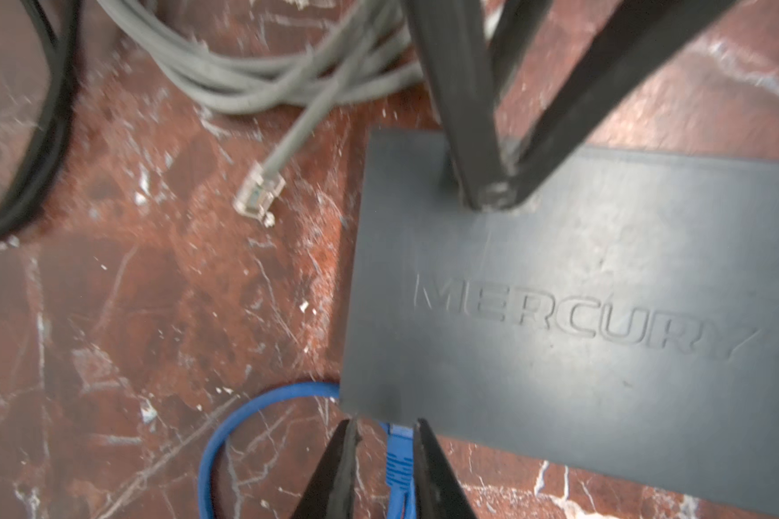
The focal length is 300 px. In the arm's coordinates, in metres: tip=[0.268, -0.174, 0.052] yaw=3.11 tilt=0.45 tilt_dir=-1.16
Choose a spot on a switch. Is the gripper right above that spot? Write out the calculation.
Switch: pixel (582, 300)
Where the gripper would land: (392, 407)
Error right in the image ≈ 0.064 m
Error up in the image ≈ 0.039 m
Image right, in the arm's axes = (cos(yaw), sin(yaw)) = (cos(3.11), sin(3.11)) = (-1.000, 0.032)
Image up, in the arm's axes = (-sin(yaw), cos(yaw)) = (-0.032, -1.000)
Move = error right × image right + error up × image up = 0.064 × (-1.000, 0.032) + 0.039 × (-0.032, -1.000) = (-0.065, -0.037) m
Goal = tip + move = (0.268, -0.174) + (-0.065, -0.037) = (0.203, -0.211) m
Length of the move = √((-0.065)² + (-0.037)²) = 0.075 m
Lined up (within 0.02 m)? 0.075 ≥ 0.02, so no
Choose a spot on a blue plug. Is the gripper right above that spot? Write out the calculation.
Blue plug: pixel (399, 458)
Where the gripper would land: (392, 407)
Error right in the image ≈ 0.002 m
Error up in the image ≈ -0.025 m
Image right, in the arm's axes = (cos(yaw), sin(yaw)) = (cos(3.11), sin(3.11)) = (-1.000, 0.032)
Image up, in the arm's axes = (-sin(yaw), cos(yaw)) = (-0.032, -1.000)
Move = error right × image right + error up × image up = 0.002 × (-1.000, 0.032) + (-0.025) × (-0.032, -1.000) = (-0.001, 0.025) m
Goal = tip + move = (0.268, -0.174) + (-0.001, 0.025) = (0.267, -0.149) m
Length of the move = √((-0.001)² + 0.025²) = 0.025 m
Lined up (within 0.02 m)? 0.025 ≥ 0.02, so no
